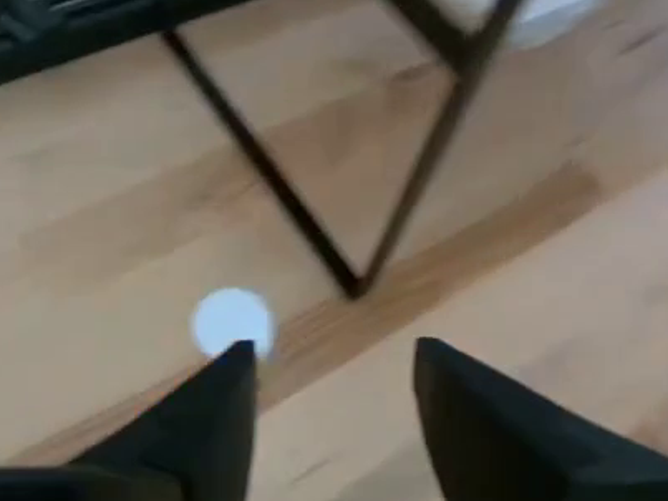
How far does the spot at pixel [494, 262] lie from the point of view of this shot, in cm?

27.8 centimeters

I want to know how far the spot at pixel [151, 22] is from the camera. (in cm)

31.4 centimeters

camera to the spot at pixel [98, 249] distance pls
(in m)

0.243 meters

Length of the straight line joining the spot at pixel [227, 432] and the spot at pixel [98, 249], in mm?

195 millimeters

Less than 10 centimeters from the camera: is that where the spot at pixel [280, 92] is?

no

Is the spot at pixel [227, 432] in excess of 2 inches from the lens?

yes

